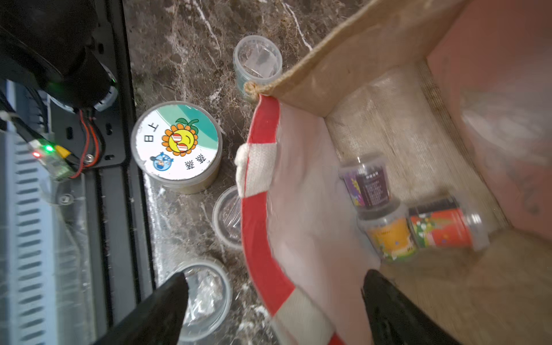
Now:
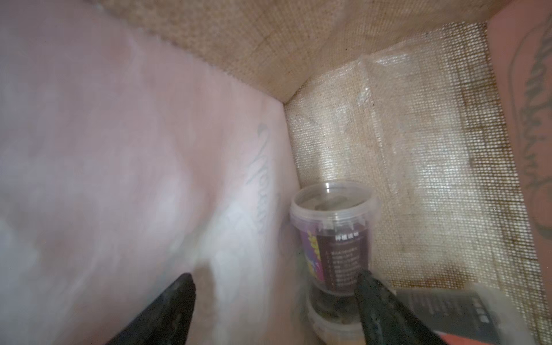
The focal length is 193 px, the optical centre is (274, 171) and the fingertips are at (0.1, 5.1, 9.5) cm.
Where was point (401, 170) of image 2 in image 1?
[399, 140]
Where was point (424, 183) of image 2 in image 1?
[414, 145]
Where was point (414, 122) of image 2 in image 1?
[401, 113]
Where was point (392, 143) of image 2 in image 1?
[391, 127]
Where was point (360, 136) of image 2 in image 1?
[372, 126]
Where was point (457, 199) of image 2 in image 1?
[434, 150]
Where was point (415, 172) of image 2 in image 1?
[408, 140]
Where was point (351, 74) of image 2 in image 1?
[360, 94]
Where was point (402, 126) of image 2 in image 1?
[395, 117]
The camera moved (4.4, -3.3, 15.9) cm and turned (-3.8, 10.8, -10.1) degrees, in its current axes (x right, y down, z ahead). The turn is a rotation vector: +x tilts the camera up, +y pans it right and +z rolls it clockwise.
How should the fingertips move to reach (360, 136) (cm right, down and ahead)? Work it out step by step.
In image 1: (372, 126)
Lens distortion: small, but non-square pixels can throw off triangulation
Estimated depth ≈ 16.8 cm
Right of the camera = (x - centre x) * depth / focal length = (360 - 274) * 16.8 / 193 = 7.5 cm
Down from the camera = (y - centre y) * depth / focal length = (136 - 171) * 16.8 / 193 = -3.0 cm
From the fingertips = (right, down, depth) - fingertips = (7.5, -3.0, 16.8) - (0.1, 5.1, 9.5) = (7.4, -8.1, 7.3) cm
Between the fingers? no
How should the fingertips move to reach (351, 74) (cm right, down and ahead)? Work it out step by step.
In image 1: (360, 94)
Lens distortion: small, but non-square pixels can throw off triangulation
Estimated depth ≈ 16.2 cm
Right of the camera ≈ 6.4 cm
Down from the camera ≈ -7.6 cm
From the fingertips = (right, down, depth) - fingertips = (6.4, -7.6, 16.2) - (0.1, 5.1, 9.5) = (6.3, -12.7, 6.7) cm
Between the fingers? no
